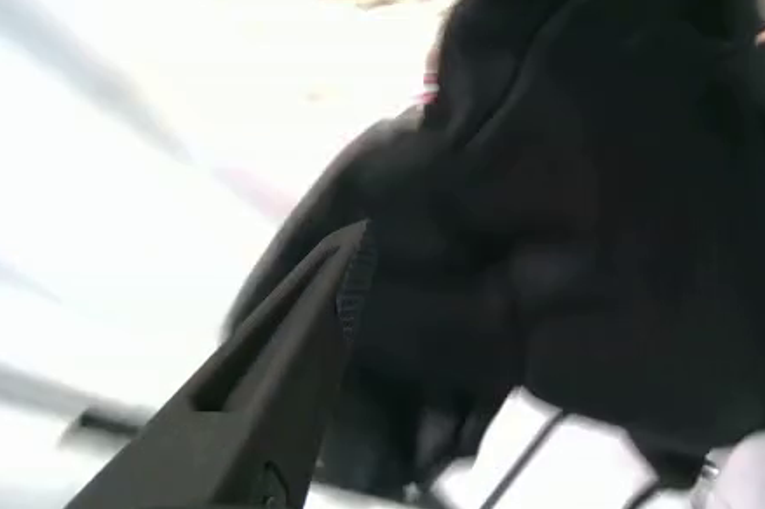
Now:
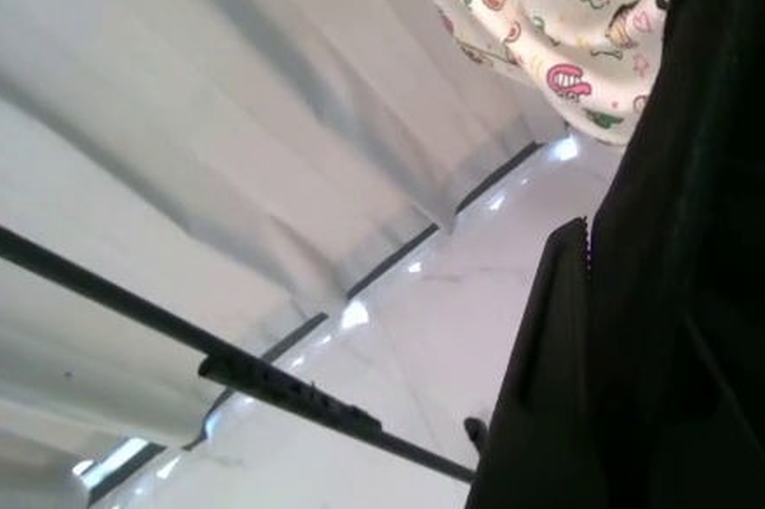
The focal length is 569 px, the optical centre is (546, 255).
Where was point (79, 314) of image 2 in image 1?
out of view
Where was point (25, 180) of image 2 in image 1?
out of view
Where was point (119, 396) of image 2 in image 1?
out of view
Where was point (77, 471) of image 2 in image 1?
out of view
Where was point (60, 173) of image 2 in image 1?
out of view
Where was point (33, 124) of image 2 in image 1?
out of view
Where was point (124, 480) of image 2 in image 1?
out of view
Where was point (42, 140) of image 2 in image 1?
out of view
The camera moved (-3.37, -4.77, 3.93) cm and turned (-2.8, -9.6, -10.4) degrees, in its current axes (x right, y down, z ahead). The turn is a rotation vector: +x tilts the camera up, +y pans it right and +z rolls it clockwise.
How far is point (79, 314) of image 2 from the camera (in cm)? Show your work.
In image 1: out of view, so can't triangulate
Depth by eye ~ 129.6 cm
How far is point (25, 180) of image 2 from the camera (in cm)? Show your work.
In image 1: out of view, so can't triangulate
Depth by eye ~ 108.4 cm
